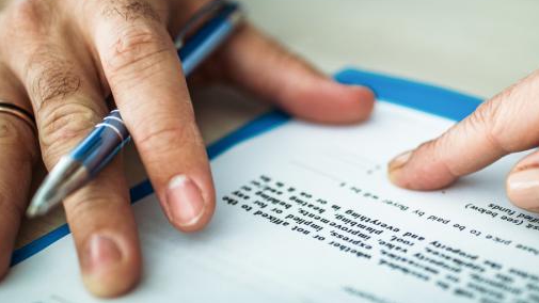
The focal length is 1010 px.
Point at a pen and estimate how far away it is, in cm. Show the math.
Location: (114, 128)
Endpoints: (29, 216), (233, 1)
Size in pixels = sqrt((233 - 29)^2 + (216 - 1)^2) = 296 px
Actual size: about 10.0 cm
Distance from the camera = focal length * actual size / size in pixels = 1010 * 10.0 / 296 = 34.1 cm
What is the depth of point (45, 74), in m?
0.381
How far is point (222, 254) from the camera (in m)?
0.321
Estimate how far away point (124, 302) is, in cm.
30.0
